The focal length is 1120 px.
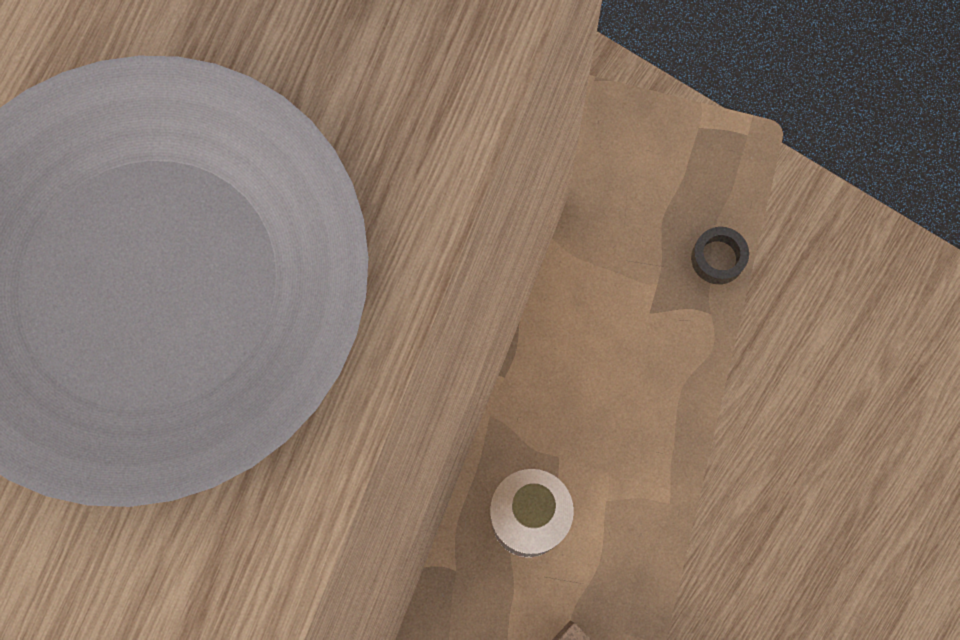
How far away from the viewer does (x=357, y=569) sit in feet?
1.739

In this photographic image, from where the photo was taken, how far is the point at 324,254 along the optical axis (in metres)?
0.472

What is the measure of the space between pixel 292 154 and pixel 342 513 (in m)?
0.154

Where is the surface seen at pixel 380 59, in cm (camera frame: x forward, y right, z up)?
(50.8, -4.5, 11.8)

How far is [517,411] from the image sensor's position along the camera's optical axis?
964mm

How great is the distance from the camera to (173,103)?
48.9cm

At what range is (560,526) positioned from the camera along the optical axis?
80.3 cm

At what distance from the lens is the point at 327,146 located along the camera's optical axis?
1.559 ft

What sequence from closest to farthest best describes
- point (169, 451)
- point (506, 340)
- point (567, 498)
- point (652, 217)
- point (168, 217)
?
1. point (169, 451)
2. point (168, 217)
3. point (567, 498)
4. point (506, 340)
5. point (652, 217)

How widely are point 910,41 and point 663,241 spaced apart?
0.974 metres

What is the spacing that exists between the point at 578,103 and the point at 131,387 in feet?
1.342

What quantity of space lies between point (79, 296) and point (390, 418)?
0.472 feet

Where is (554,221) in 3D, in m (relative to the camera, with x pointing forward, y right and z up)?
(0.956, 0.064, 0.084)

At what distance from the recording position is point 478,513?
945mm

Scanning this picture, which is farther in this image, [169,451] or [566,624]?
[566,624]

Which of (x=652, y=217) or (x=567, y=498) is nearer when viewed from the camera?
(x=567, y=498)

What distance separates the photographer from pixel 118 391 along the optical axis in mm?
470
